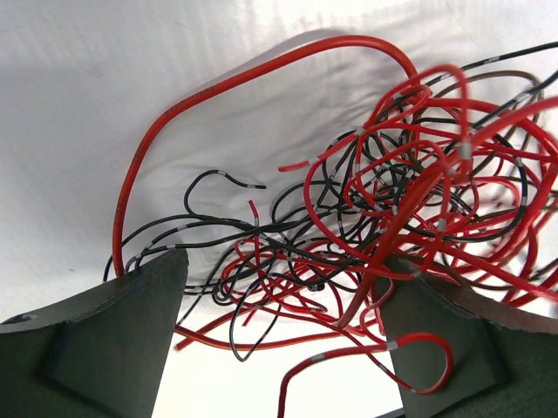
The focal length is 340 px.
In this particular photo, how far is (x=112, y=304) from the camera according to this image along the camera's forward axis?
0.085m

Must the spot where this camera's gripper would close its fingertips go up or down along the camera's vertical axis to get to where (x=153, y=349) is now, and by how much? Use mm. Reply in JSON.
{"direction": "down", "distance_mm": 27}

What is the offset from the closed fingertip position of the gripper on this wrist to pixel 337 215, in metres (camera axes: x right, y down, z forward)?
(0.028, -0.017, 0.008)

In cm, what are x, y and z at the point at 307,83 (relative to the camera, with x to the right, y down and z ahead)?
(0.9, -4.6, 11.9)

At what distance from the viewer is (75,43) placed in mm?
98

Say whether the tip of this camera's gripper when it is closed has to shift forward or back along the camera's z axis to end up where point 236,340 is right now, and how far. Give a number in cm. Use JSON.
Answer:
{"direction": "forward", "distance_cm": 4.1}

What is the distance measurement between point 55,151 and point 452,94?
0.487ft

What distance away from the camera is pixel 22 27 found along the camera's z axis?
0.094 meters

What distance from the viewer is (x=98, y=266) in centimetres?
14.3

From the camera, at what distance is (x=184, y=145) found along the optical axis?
0.400ft

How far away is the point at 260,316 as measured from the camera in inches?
7.29

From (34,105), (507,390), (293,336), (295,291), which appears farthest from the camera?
(293,336)

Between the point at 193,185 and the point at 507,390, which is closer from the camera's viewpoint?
the point at 507,390

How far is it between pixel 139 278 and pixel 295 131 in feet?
0.242

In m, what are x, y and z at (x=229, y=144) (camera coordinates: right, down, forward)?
(-0.019, -0.026, 0.125)

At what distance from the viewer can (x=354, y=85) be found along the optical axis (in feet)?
0.403

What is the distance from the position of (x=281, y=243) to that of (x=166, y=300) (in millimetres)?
54

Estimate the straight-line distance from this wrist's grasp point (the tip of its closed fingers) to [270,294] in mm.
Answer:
30

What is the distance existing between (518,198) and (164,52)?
0.175 m

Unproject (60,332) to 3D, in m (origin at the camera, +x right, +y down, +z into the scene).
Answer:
(-0.043, 0.023, 0.066)

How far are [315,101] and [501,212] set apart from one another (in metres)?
0.121

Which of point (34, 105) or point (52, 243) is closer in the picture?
point (34, 105)

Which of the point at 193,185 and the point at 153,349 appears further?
the point at 193,185

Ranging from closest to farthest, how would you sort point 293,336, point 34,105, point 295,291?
point 34,105 → point 295,291 → point 293,336

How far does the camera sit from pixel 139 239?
14.1 cm

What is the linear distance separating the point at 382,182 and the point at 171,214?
0.090 meters

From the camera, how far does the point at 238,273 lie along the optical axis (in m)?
0.160
